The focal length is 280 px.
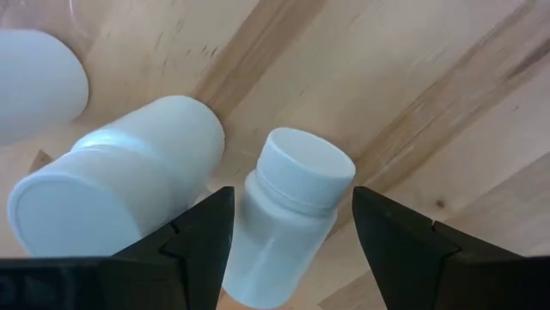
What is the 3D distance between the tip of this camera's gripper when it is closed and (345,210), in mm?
43

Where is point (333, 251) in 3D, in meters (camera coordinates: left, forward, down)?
(-0.033, 0.154, 0.053)

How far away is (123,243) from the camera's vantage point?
0.08 metres

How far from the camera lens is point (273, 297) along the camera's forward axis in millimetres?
121

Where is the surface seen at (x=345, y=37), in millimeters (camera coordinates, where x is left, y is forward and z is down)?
(-28, 109, -46)

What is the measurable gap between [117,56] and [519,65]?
16.4 cm

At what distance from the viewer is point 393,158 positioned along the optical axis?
5.04 inches

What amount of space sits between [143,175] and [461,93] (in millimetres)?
123

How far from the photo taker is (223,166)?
138 millimetres

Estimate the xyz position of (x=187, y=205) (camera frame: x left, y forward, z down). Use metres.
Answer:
(0.030, 0.098, 0.018)

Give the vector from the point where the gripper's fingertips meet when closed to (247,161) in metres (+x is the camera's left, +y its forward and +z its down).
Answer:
(0.023, 0.027, -0.015)

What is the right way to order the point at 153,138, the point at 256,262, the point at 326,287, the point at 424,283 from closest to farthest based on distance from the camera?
the point at 424,283, the point at 153,138, the point at 256,262, the point at 326,287

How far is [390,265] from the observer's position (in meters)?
0.08

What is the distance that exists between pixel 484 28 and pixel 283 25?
2.95 inches

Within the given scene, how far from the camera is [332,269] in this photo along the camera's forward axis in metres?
0.16

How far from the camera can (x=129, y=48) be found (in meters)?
0.12

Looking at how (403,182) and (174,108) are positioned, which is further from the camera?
(403,182)

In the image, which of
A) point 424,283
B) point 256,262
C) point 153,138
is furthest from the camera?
point 256,262

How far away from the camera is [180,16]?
0.11 metres

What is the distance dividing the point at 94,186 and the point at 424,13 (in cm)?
12.3

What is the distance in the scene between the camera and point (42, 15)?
0.12 meters

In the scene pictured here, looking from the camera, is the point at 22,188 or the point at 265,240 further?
the point at 265,240

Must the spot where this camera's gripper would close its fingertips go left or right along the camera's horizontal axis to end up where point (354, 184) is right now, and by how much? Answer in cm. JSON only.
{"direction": "right", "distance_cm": 2.9}

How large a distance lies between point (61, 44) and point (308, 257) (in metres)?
0.14

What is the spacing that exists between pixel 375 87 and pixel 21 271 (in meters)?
0.12

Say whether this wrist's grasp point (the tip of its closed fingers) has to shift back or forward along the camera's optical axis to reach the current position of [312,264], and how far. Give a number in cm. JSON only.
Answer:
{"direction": "forward", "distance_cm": 5.0}
